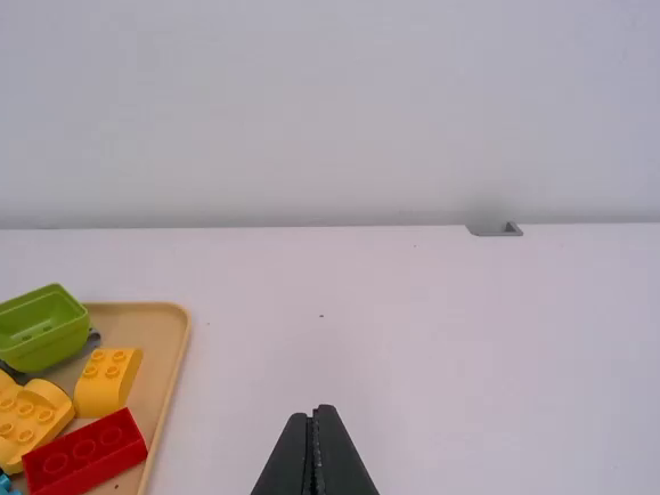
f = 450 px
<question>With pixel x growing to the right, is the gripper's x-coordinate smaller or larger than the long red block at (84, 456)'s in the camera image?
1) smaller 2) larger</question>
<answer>2</answer>
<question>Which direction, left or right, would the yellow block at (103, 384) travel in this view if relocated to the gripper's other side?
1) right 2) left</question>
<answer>1</answer>
